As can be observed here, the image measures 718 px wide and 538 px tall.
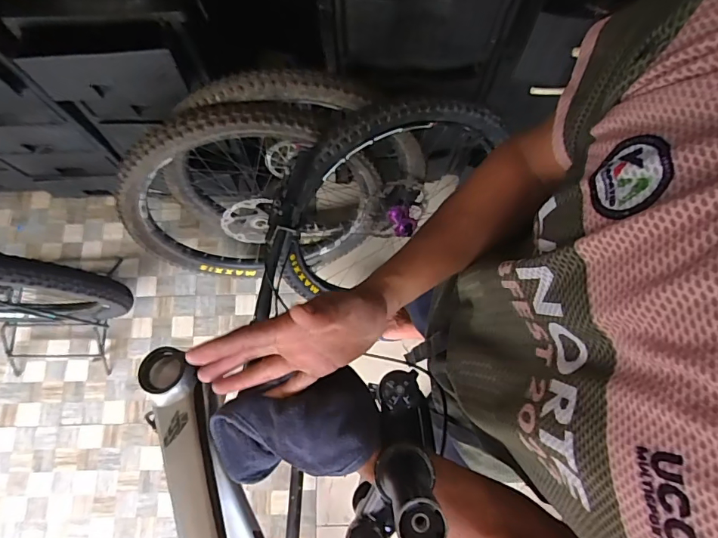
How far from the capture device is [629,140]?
25.3 cm

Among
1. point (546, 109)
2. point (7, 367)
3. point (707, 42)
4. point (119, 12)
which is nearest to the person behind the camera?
point (707, 42)

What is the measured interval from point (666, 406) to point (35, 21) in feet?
3.909

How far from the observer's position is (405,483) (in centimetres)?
39.6

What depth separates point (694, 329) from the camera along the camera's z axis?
20.7cm

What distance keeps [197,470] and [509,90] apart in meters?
1.112

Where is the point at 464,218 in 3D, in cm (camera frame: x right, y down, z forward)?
(10.1, -4.8, 44.2)

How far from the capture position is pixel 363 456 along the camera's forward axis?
1.441 feet

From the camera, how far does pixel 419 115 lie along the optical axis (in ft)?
3.246

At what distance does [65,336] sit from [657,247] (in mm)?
1724

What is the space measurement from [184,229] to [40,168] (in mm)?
453

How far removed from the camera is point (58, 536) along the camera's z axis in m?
1.346

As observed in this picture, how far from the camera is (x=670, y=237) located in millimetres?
219

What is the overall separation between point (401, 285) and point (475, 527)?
227mm

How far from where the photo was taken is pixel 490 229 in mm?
453

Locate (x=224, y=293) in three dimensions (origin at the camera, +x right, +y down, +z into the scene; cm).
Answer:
(-44.8, 8.2, 153.4)

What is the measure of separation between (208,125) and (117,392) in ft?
3.196

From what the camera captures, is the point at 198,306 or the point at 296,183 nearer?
the point at 296,183

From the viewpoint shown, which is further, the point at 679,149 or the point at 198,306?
the point at 198,306

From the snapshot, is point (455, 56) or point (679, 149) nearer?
point (679, 149)

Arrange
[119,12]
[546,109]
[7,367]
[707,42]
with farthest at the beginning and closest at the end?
[7,367], [546,109], [119,12], [707,42]

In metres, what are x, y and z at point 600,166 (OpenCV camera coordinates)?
(0.141, -0.060, 0.268)

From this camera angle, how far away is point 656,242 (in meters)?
0.225
